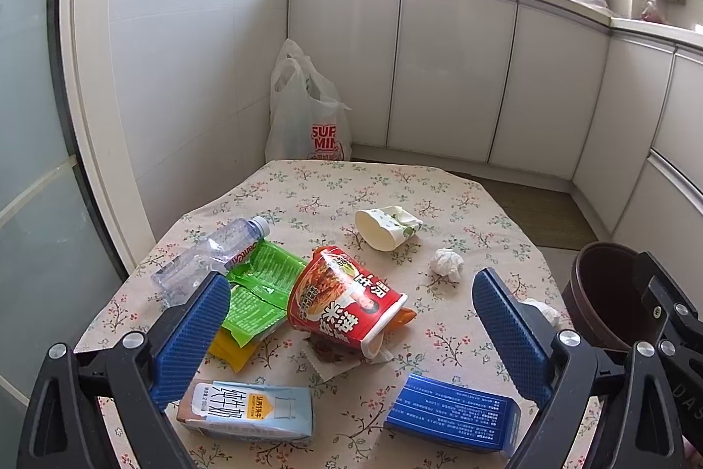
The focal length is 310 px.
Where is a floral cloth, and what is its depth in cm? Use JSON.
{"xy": [308, 200], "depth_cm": 54.6}
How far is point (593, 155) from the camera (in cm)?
91.6
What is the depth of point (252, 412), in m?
0.206
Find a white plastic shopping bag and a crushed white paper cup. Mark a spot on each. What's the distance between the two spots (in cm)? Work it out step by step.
White plastic shopping bag: pixel (308, 111), depth ≈ 95.0 cm
Crushed white paper cup: pixel (387, 228), depth ≈ 42.0 cm
Gap in the image plane ≈ 34.9 cm
Depth gap = 95.0 - 42.0 = 53.0 cm
Straight-line distance = √(gap in the image plane² + depth gap²) = √(34.9² + 53.0²) = 63.5 cm
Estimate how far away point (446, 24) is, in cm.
90.7
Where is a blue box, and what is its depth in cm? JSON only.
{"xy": [432, 410], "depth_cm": 20.7}
